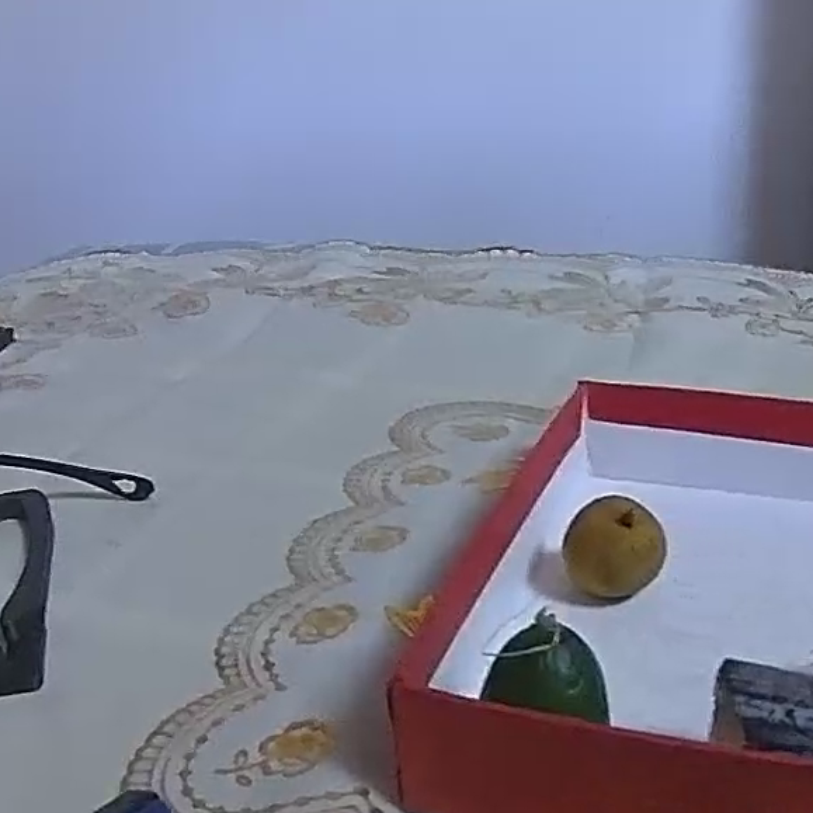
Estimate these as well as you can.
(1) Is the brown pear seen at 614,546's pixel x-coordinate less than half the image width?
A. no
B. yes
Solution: A. no
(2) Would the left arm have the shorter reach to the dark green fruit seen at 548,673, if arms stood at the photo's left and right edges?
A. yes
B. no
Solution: B. no
